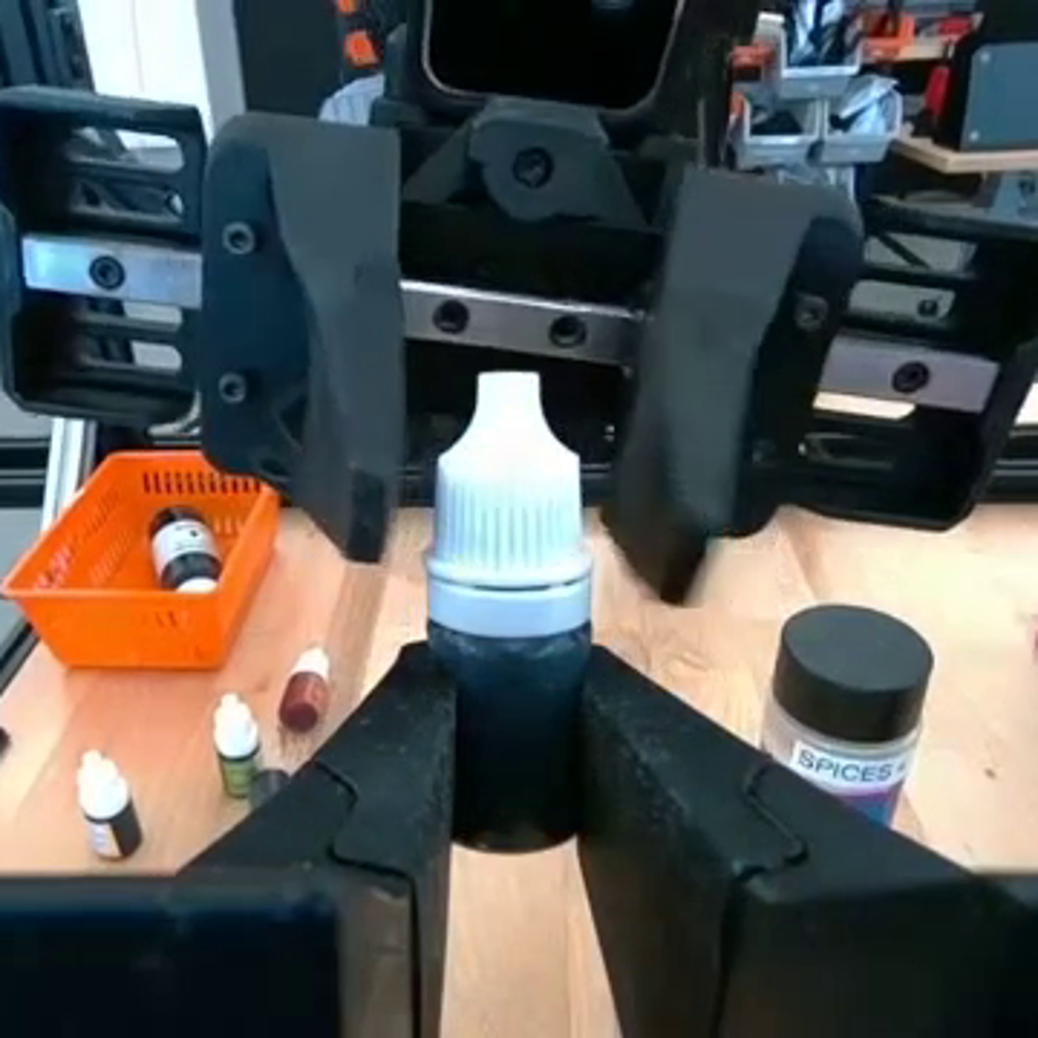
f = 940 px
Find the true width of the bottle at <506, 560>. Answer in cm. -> My estimate is 1.6 cm.
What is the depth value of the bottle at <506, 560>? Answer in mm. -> Around 95 mm.
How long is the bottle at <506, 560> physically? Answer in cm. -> Approximately 4.9 cm.
